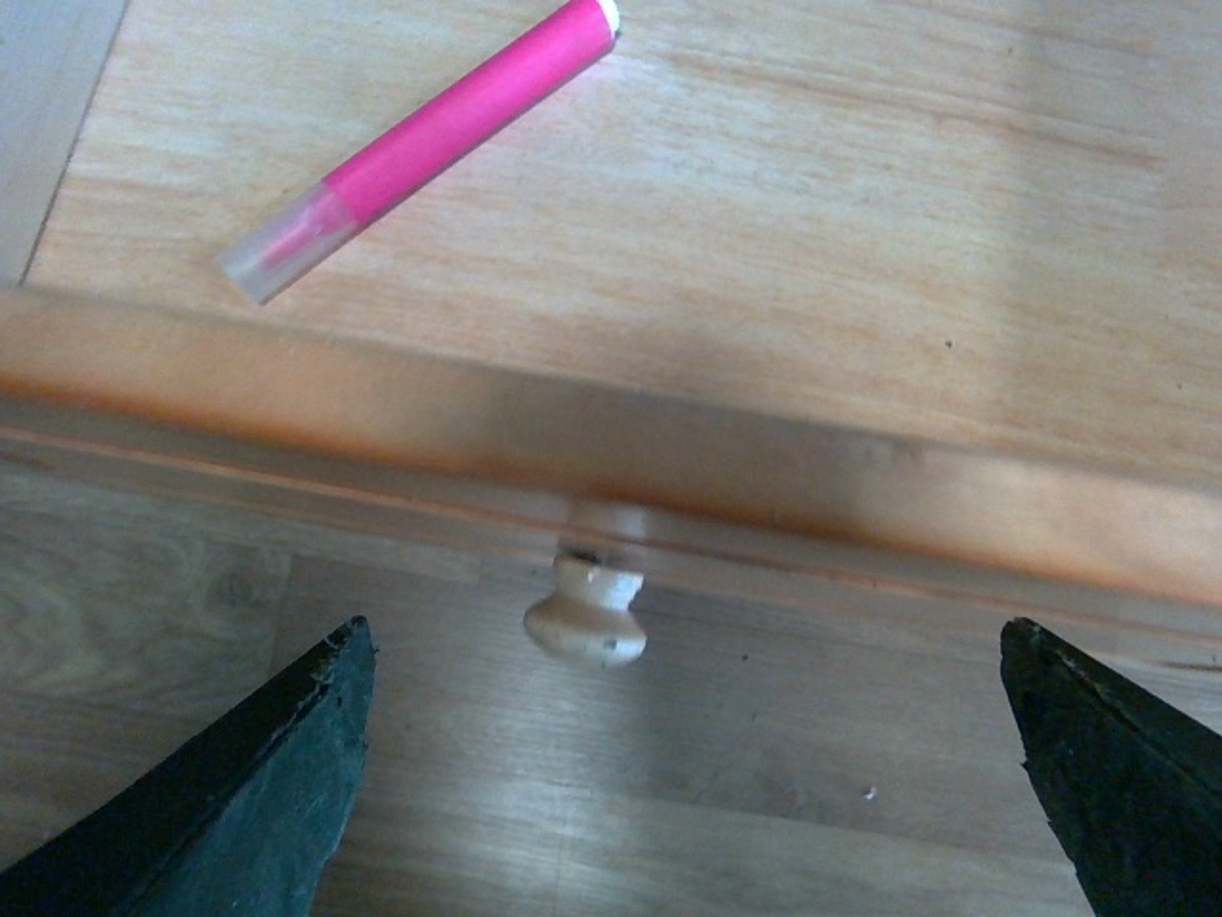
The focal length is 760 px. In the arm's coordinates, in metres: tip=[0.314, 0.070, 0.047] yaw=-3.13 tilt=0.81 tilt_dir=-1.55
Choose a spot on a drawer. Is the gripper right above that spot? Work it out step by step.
Drawer: at (764, 469)
Spot straight below the gripper: (653, 656)
Gap right in the picture ≈ 0.009 m
Gap up in the picture ≈ 0.018 m
Picture right, in the arm's axes = (cos(yaw), sin(yaw)) = (cos(-3.13), sin(-3.13)) = (-1.000, -0.012)
Picture up, in the arm's axes = (-sin(yaw), cos(yaw)) = (0.012, -1.000)
Move = gap right * picture right + gap up * picture up = 0.009 * (-1.000, -0.012) + 0.018 * (0.012, -1.000) = (-0.009, -0.018) m
Target = tip + move = (0.314, 0.070) + (-0.009, -0.018) = (0.305, 0.052) m
Length of the move = sqrt((-0.009)^2 + (-0.018)^2) = 0.02012 m
Lined up (within 0.02 m)? 0.02012 >= 0.02, so no
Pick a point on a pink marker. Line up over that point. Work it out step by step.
Pink marker: at (422, 151)
Spot straight below the gripper: (653, 656)
Gap right in the picture ≈ -0.060 m
Gap up in the picture ≈ 0.132 m
Picture right, in the arm's axes = (cos(yaw), sin(yaw)) = (cos(-3.13), sin(-3.13)) = (-1.000, -0.012)
Picture up, in the arm's axes = (-sin(yaw), cos(yaw)) = (0.012, -1.000)
Move = gap right * picture right + gap up * picture up = -0.060 * (-1.000, -0.012) + 0.132 * (0.012, -1.000) = (0.062, -0.131) m
Target = tip + move = (0.314, 0.070) + (0.062, -0.131) = (0.376, -0.061) m
Length of the move = sqrt(0.062^2 + (-0.131)^2) = 0.145 m
Lined up already (within 0.02 m)? 0.145 >= 0.02, so no
